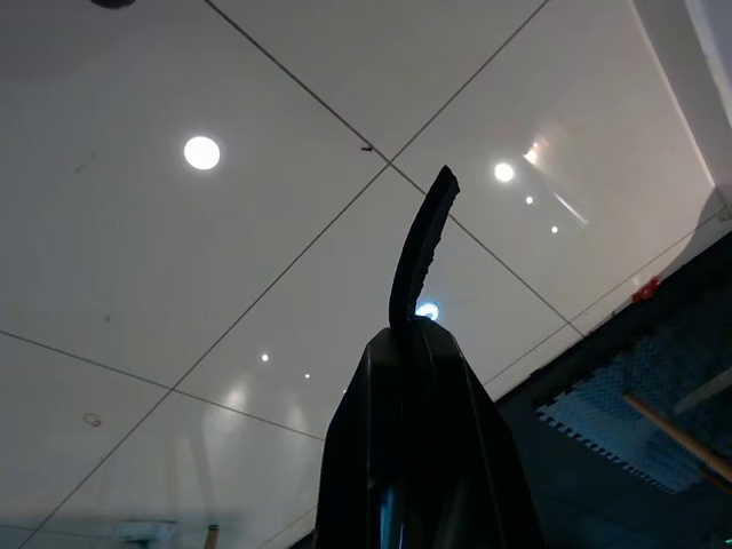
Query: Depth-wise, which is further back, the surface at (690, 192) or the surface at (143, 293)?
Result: It would be the surface at (690, 192).
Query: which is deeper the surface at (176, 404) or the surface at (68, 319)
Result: That's the surface at (176, 404).
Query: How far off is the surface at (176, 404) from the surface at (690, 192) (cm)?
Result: Best guess: 116 centimetres.
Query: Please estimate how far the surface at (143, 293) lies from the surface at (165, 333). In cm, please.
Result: They're about 10 centimetres apart.
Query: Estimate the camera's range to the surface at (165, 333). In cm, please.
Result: Looks like 87 centimetres.
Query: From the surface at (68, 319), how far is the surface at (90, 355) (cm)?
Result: Looks like 9 centimetres.
